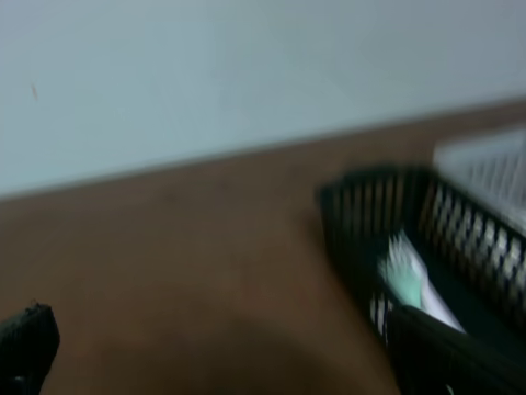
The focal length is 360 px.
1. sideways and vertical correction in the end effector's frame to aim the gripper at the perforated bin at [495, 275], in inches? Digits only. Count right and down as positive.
9.2, 4.6
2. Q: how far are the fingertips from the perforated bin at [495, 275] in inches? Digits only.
12.2
